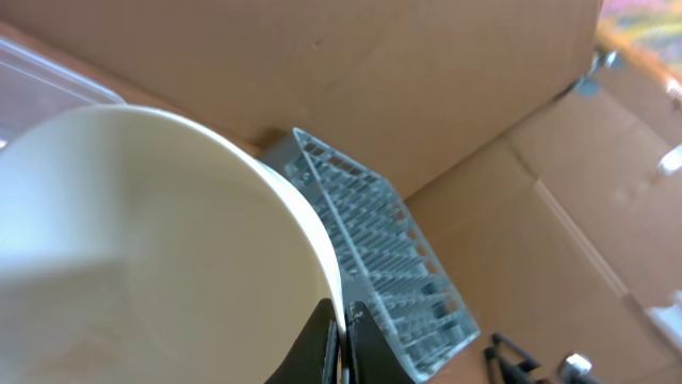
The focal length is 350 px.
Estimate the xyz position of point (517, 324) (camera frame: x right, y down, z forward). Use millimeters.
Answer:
(528, 397, 1036)

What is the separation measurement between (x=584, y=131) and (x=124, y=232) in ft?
4.06

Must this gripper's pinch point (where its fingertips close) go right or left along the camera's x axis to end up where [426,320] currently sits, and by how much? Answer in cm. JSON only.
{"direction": "right", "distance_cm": 20.8}

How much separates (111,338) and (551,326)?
115.0cm

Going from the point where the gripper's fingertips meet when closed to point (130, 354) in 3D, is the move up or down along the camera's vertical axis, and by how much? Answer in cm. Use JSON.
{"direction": "down", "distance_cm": 3.1}

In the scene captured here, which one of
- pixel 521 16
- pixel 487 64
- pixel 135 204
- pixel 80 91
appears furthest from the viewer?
pixel 487 64

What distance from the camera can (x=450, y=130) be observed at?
1.00 m

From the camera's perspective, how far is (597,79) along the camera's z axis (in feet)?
3.44

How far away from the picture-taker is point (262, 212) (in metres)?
0.14

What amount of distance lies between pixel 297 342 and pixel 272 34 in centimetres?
55.6

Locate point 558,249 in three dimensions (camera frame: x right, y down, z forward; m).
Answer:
(0.645, 0.167, 1.022)

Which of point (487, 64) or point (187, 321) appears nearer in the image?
point (187, 321)

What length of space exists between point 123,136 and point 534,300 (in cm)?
116.9

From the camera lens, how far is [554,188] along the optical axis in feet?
3.47

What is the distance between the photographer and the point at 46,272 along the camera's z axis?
0.13 metres

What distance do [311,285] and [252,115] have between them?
57.8 centimetres

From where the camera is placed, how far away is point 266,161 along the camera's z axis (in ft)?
2.19

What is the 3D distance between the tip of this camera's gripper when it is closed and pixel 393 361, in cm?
3.5

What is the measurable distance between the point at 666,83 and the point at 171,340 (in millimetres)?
1319

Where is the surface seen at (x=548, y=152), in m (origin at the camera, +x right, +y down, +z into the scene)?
(0.651, -0.129, 1.086)

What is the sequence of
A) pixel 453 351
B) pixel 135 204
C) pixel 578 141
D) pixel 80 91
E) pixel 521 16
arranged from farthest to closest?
pixel 578 141
pixel 521 16
pixel 453 351
pixel 80 91
pixel 135 204

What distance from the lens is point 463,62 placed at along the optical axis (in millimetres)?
778

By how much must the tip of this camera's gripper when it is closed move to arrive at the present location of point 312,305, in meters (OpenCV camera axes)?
(-0.010, 0.009, 0.037)

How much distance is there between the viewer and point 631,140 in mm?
976

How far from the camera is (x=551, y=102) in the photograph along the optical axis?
110.9 cm

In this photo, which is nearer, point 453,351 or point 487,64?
point 453,351

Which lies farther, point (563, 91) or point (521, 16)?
point (563, 91)
